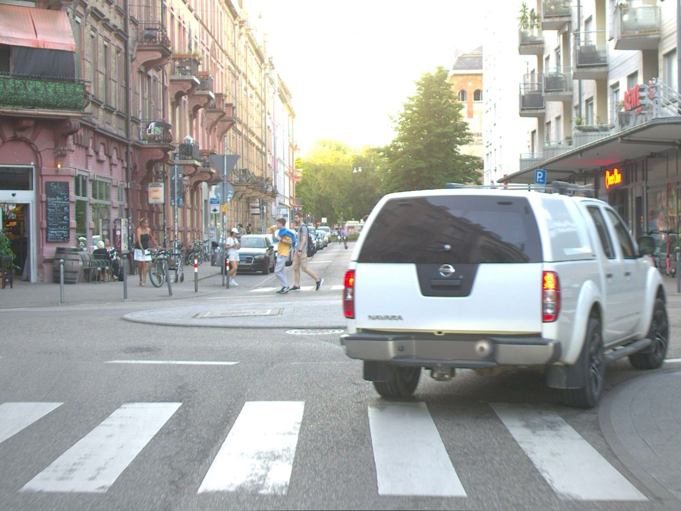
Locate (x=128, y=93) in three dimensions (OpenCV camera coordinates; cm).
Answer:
(-690, -523, 4751)

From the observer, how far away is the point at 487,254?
10871mm

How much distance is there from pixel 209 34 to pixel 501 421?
62636 mm

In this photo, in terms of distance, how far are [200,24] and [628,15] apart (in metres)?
31.8

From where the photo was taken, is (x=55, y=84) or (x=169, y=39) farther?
(x=169, y=39)

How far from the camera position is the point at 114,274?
41757 millimetres

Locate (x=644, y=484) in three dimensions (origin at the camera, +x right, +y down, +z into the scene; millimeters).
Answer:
(1830, 1370, 8771)

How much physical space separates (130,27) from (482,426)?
37862 millimetres

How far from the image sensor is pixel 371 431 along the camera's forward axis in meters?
10.6

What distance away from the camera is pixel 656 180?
43202mm

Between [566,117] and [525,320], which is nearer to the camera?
[525,320]

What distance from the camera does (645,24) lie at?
41.0 metres

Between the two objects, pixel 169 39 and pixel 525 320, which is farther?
pixel 169 39

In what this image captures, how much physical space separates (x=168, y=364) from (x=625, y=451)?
22.1 ft

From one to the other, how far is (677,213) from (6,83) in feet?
60.7

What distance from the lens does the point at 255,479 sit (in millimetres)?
8573

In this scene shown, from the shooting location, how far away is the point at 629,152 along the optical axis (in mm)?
42289

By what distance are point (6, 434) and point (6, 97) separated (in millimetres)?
27465

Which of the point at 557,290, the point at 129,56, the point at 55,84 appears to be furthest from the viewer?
the point at 129,56

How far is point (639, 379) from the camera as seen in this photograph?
1400 cm

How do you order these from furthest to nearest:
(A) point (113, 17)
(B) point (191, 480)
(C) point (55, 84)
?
(A) point (113, 17)
(C) point (55, 84)
(B) point (191, 480)

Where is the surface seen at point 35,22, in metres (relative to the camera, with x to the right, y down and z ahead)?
(-7.87, -5.96, 37.62)

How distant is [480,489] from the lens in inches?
332
